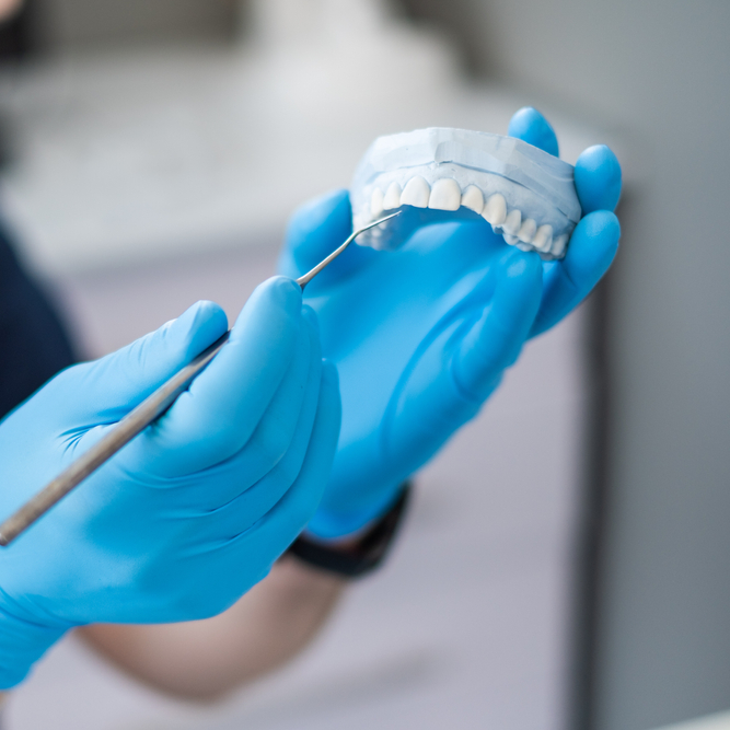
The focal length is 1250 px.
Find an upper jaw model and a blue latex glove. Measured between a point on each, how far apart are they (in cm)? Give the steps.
Upper jaw model: at (465, 188), depth ≈ 36.5 cm
Blue latex glove: at (132, 503), depth ≈ 36.2 cm
Offset in the image plane ≈ 13.3 cm
Depth offset = 36.5 − 36.2 = 0.3 cm
Total distance = √(offset in the image plane² + depth offset²) = √(13.3² + 0.3²) = 13.3 cm
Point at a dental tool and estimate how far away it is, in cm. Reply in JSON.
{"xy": [136, 421], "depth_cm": 33.6}
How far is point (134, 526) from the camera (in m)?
0.367
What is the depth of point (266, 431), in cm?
36.5
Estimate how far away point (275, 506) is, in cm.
39.0
